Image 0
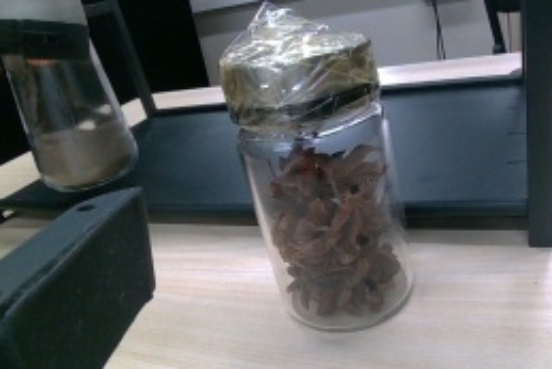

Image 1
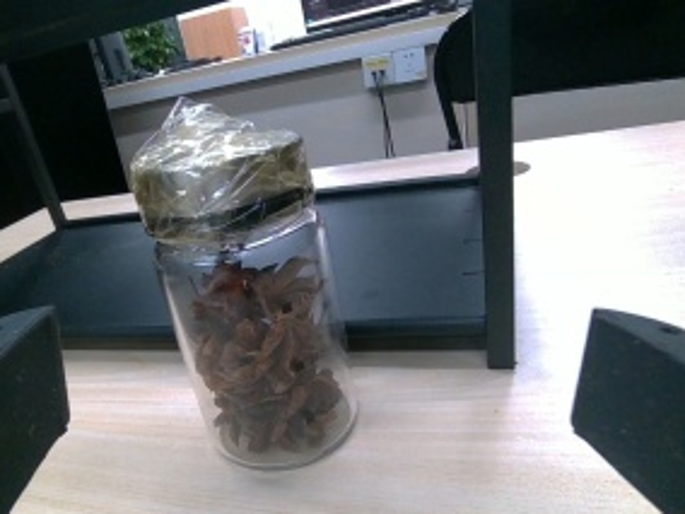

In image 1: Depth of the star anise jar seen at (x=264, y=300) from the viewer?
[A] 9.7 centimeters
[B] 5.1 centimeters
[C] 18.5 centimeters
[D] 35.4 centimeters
[C] 18.5 centimeters
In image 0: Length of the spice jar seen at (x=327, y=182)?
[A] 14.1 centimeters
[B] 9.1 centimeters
[A] 14.1 centimeters
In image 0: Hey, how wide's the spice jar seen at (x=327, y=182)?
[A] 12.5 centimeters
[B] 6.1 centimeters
[B] 6.1 centimeters
